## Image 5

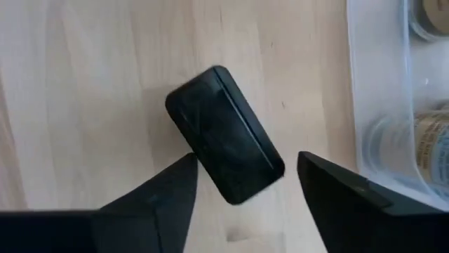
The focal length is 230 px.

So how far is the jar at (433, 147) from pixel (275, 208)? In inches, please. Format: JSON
{"answer_in": 4.3}
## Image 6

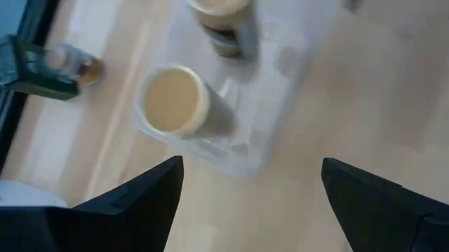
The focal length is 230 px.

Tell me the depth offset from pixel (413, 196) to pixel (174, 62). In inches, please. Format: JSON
{"answer_in": 9.3}
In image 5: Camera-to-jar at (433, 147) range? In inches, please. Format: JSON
{"answer_in": 5.1}
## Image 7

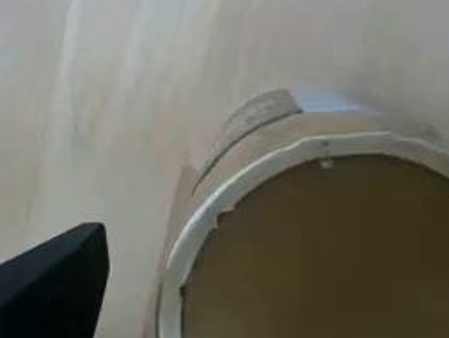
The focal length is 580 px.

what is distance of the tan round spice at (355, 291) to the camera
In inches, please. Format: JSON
{"answer_in": 3.3}
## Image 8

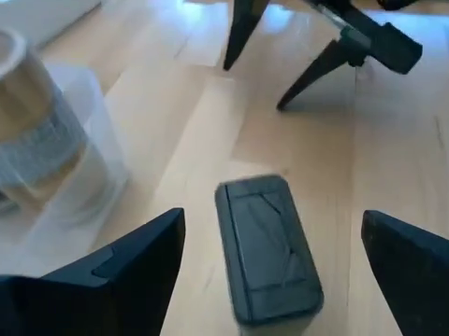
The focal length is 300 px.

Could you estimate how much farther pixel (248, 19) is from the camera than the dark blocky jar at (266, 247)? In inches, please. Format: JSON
{"answer_in": 5.5}
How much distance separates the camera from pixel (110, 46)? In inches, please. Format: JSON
{"answer_in": 14.1}
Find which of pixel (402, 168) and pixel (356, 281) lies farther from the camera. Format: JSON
{"answer": "pixel (402, 168)"}
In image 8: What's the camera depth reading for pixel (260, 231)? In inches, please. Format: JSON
{"answer_in": 4.3}
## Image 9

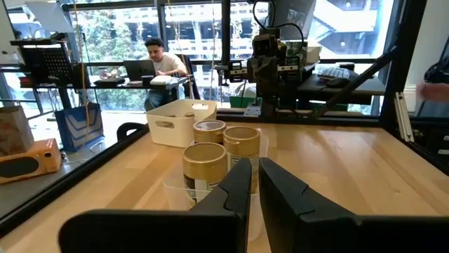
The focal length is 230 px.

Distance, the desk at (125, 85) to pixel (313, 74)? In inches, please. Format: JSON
{"answer_in": 63.0}
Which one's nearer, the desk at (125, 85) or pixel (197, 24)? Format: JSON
{"answer": "desk at (125, 85)"}
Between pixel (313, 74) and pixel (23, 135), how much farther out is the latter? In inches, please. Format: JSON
{"answer_in": 31.5}
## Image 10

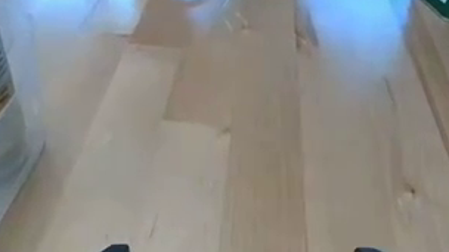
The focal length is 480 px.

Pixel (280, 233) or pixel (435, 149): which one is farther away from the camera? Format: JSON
{"answer": "pixel (435, 149)"}
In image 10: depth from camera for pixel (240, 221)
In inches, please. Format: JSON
{"answer_in": 10.4}
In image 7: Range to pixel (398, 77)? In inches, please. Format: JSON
{"answer_in": 7.2}
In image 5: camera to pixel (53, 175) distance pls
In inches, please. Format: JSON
{"answer_in": 6.5}
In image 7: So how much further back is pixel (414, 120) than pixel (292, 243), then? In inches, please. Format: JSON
{"answer_in": 4.1}
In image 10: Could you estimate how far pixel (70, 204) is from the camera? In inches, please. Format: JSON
{"answer_in": 10.4}
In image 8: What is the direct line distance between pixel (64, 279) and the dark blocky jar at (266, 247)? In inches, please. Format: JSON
{"answer_in": 2.6}
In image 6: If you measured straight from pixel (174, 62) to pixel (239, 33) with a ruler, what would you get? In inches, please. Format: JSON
{"answer_in": 5.0}
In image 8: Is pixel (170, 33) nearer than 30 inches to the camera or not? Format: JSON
{"answer": true}
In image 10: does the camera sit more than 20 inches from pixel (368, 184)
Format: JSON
{"answer": false}
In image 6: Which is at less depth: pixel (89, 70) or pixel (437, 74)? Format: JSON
{"answer": "pixel (437, 74)"}
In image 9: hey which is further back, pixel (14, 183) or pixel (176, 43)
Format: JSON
{"answer": "pixel (176, 43)"}
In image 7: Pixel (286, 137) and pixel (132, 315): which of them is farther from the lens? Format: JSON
{"answer": "pixel (132, 315)"}
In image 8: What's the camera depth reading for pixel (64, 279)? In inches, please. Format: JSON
{"answer_in": 2.4}
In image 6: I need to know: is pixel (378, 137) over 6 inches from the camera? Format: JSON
{"answer": true}
